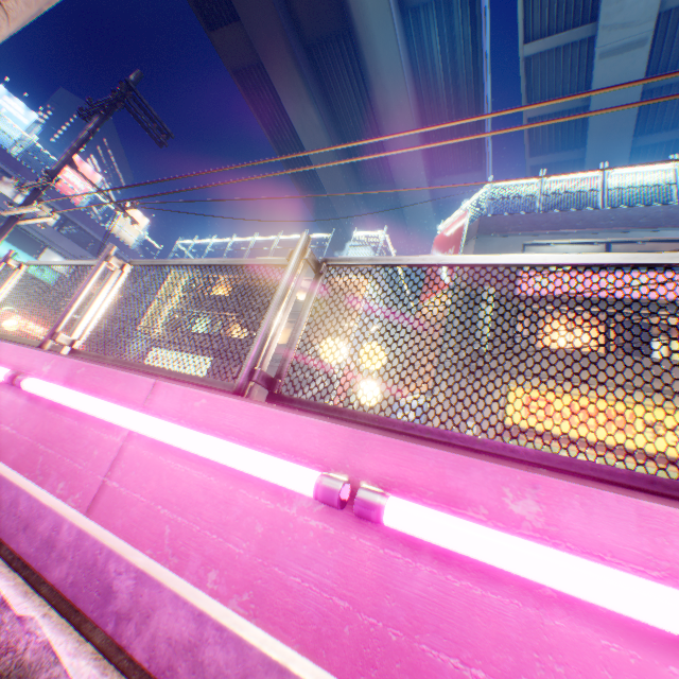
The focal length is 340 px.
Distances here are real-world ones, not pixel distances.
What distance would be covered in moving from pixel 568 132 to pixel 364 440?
28452mm

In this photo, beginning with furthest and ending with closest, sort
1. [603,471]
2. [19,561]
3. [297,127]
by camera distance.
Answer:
1. [297,127]
2. [603,471]
3. [19,561]

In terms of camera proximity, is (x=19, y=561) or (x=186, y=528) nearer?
(x=19, y=561)

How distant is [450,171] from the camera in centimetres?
2794

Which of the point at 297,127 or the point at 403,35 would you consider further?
the point at 297,127

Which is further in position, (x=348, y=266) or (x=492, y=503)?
(x=348, y=266)

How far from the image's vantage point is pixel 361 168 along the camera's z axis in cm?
3014

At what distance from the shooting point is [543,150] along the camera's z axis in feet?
76.1

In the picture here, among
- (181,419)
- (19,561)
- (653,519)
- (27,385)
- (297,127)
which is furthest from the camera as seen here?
(297,127)

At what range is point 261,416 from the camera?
1539 millimetres

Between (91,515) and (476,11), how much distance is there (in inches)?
1056

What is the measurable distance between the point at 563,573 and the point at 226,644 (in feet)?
2.49

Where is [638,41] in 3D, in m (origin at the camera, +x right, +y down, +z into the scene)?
(13.98, -13.93, 15.89)

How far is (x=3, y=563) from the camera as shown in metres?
1.08

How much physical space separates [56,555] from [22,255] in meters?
37.3

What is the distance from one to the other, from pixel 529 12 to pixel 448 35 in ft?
14.8

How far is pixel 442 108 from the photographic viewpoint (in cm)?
2383

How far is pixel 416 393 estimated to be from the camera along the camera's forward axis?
13.3m

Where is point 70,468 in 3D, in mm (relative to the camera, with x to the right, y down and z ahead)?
(-1467, 703, 1852)

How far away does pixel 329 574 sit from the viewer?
44.9 inches

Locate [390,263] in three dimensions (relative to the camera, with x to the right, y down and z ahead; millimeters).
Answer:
(353, -520, 2328)

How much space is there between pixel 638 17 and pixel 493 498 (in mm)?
24259

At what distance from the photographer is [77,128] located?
232 feet
